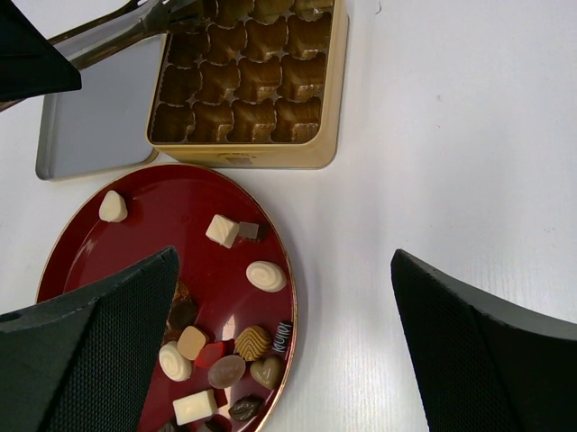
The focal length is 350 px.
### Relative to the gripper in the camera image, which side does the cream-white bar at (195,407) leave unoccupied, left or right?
Right

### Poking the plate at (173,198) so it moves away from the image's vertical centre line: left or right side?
Right

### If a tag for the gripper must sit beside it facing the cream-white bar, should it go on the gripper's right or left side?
Left

